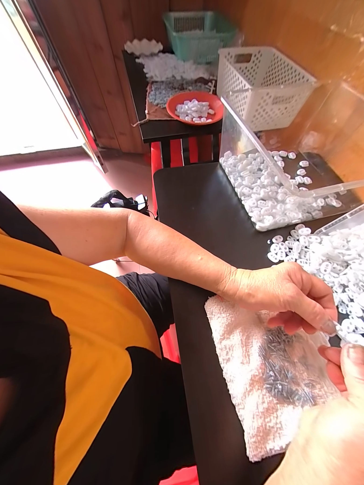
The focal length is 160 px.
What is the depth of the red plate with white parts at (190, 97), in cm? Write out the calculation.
Endpoints: (166, 108), (223, 108)
True size ~ 19.4 cm
Apparent size = 223 - 166 = 57 px
Depth = focal length * true size / apparent size = 160 * 19.4 / 57 = 54.5 cm
